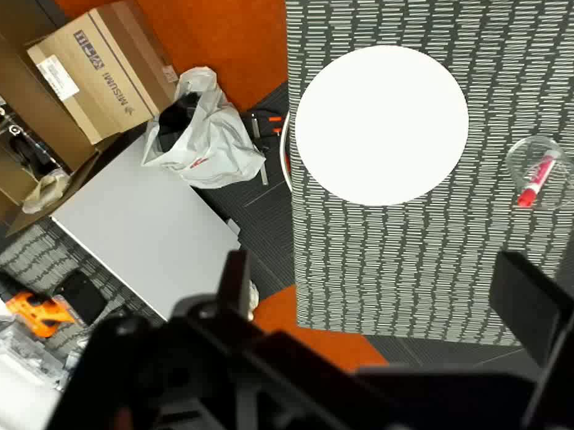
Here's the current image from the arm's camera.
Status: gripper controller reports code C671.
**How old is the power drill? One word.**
Unknown; the photo can't show its age.

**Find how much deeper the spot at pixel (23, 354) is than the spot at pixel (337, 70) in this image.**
21.4 inches

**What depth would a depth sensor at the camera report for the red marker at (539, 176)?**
25.7 inches

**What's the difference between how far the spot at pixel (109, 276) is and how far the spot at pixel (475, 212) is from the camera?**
13.6 inches

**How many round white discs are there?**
One

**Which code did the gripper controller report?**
C671

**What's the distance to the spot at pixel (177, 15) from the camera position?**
47.5 inches

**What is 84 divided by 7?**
12

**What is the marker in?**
The marker is in a clear, round container.

